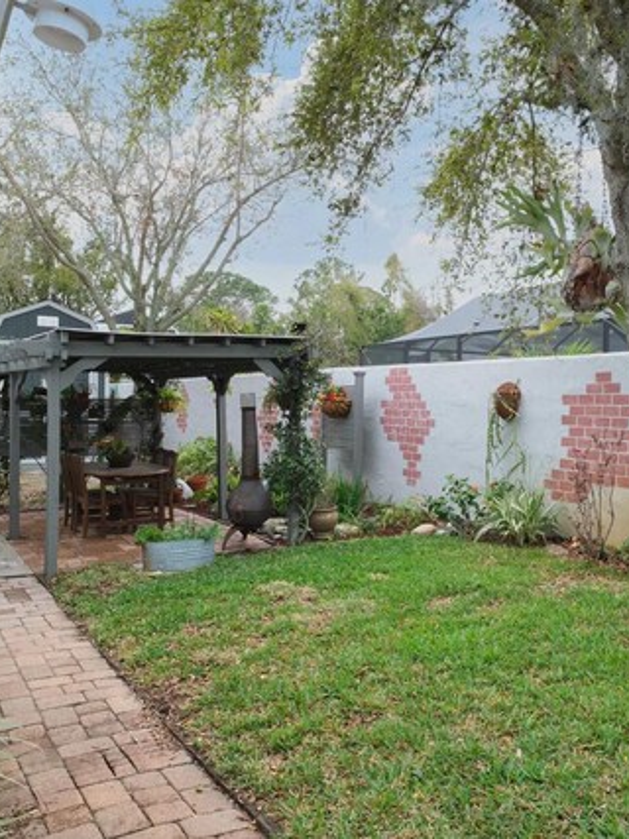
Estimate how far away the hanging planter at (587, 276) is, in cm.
414.1
